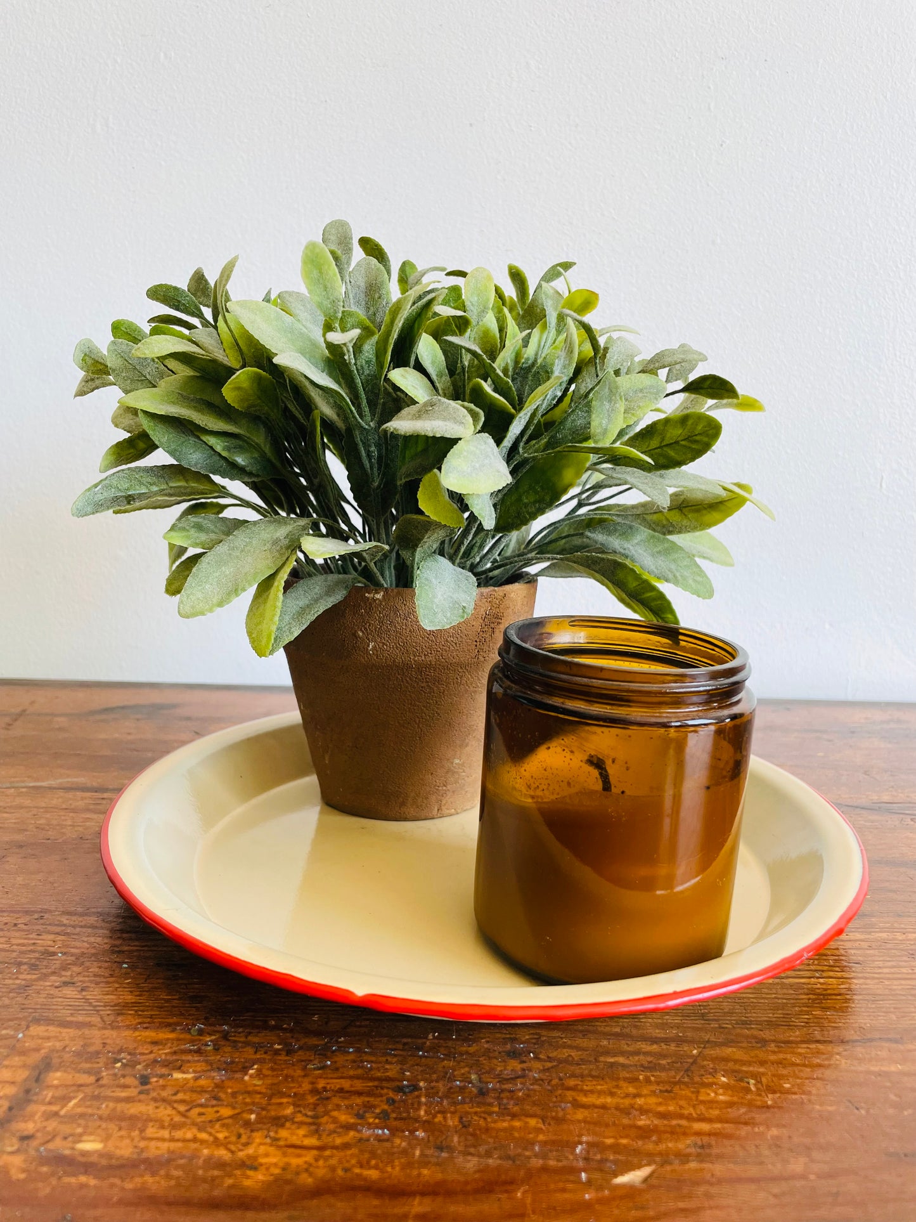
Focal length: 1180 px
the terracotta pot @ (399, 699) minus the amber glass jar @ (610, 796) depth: 102 mm
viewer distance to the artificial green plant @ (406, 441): 379 mm
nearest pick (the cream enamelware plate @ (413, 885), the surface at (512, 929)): The surface at (512, 929)
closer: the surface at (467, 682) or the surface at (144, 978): The surface at (144, 978)
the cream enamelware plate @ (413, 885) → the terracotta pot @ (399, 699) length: 66 mm
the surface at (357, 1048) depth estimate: 301 mm
